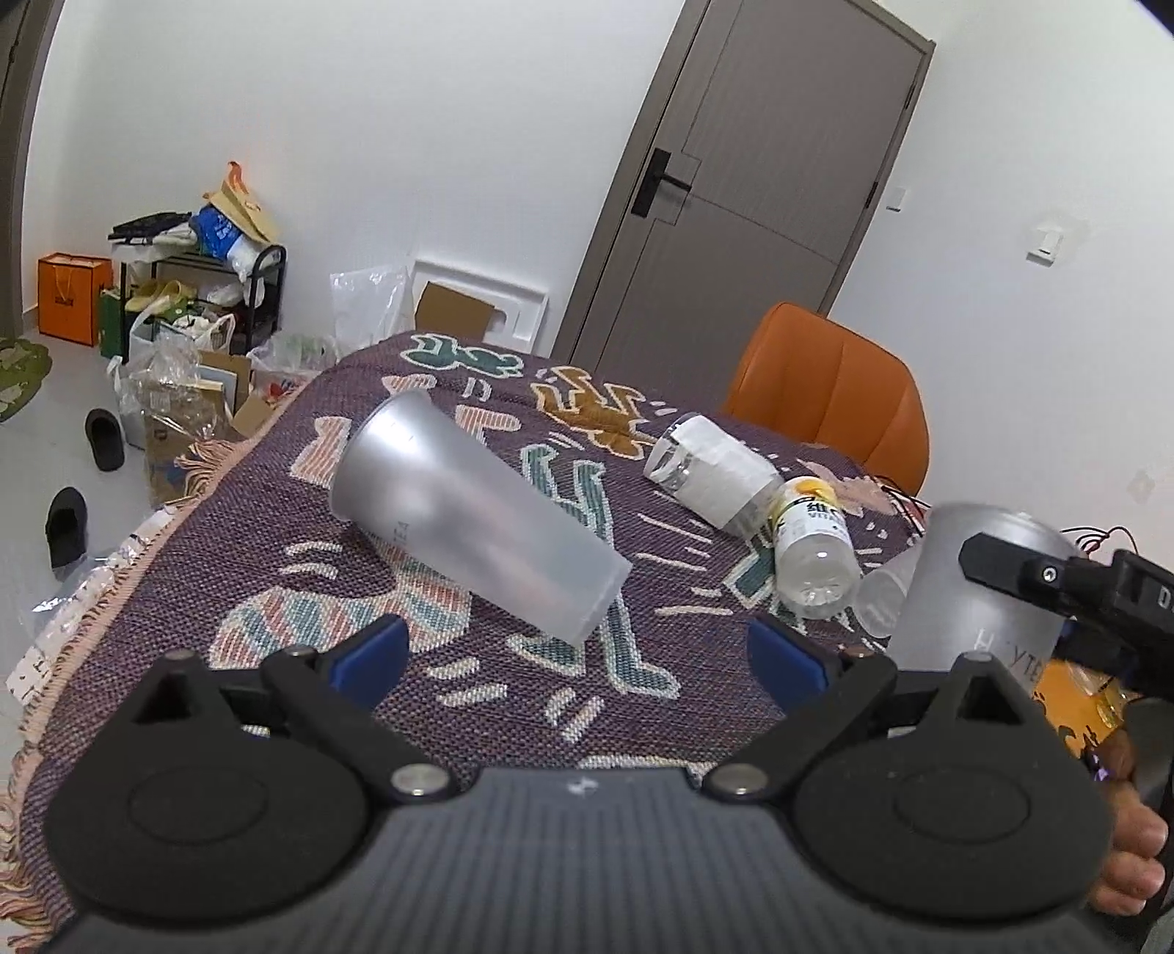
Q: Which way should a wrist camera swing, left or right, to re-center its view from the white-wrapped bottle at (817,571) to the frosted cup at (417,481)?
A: Left.
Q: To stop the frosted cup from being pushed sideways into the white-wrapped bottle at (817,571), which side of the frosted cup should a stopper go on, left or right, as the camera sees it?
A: Right.
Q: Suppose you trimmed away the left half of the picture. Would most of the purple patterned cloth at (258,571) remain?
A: No.
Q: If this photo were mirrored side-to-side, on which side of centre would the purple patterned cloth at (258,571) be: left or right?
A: Right.
